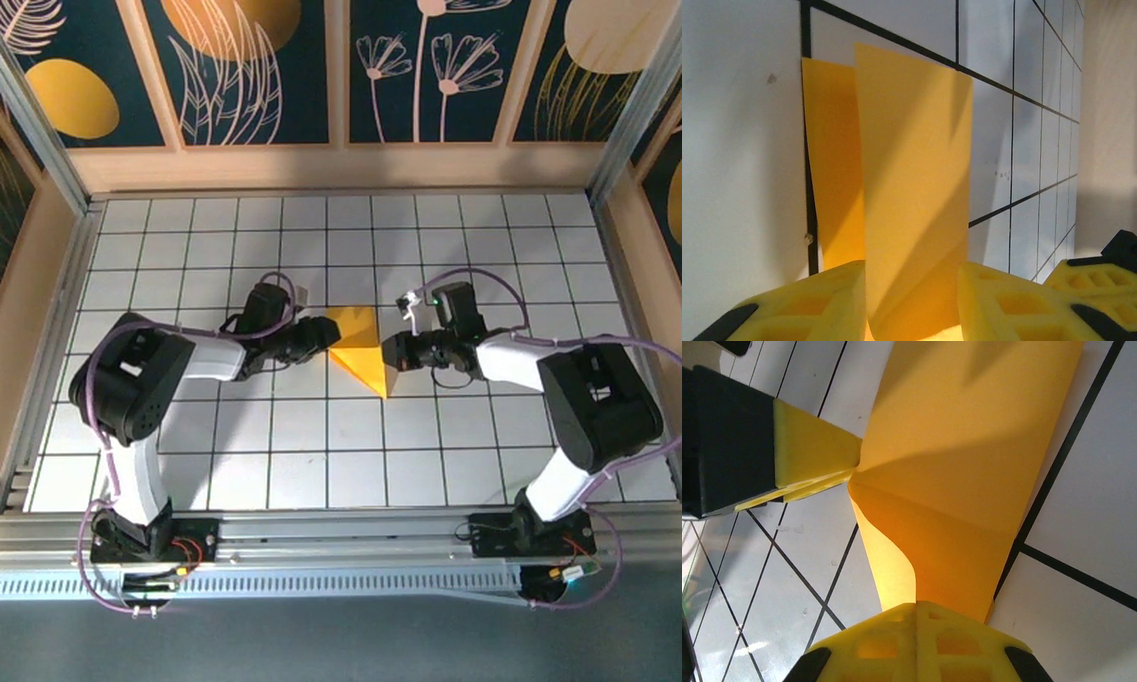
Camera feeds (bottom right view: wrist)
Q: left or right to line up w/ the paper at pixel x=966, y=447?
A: Right.
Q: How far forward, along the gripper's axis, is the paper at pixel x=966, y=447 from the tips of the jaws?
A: Around 6.3 centimetres.
